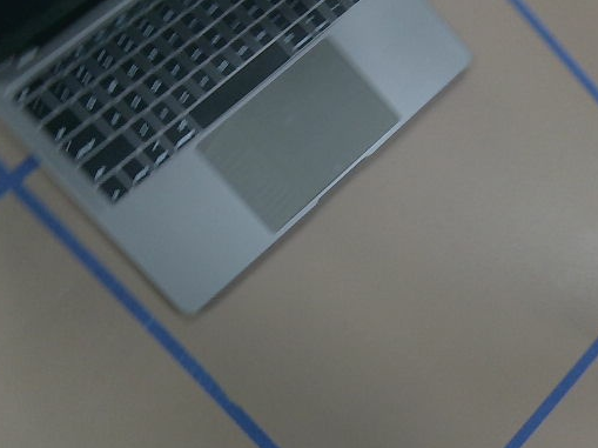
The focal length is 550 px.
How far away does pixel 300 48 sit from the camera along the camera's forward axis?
417 mm

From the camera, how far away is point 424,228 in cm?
42.5

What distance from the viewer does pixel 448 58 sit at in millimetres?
445

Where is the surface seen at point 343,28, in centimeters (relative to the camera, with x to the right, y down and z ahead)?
(3.4, -15.0, 42.7)

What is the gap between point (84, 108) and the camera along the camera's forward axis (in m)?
0.377

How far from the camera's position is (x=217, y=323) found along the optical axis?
38.2 cm

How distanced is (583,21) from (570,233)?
18.7 cm

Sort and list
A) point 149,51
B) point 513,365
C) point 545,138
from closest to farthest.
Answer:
point 149,51
point 513,365
point 545,138

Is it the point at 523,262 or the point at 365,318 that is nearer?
the point at 365,318

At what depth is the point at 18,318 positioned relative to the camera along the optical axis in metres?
0.356

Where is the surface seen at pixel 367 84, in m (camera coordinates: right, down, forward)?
(0.052, -0.107, 0.426)

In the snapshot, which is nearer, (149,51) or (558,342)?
(149,51)

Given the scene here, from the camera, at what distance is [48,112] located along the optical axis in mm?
372

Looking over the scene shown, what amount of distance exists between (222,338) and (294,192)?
118 millimetres

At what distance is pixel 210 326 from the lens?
381 mm

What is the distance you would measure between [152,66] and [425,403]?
1.045 feet

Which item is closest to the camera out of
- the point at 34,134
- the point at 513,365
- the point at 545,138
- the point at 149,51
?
the point at 34,134

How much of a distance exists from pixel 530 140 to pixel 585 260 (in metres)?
0.108

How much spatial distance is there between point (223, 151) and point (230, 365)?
6.02 inches

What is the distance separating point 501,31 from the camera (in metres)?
0.465

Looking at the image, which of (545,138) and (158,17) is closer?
(158,17)

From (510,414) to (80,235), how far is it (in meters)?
0.347

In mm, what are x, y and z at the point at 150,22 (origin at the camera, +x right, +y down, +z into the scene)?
(-107, -144, 396)
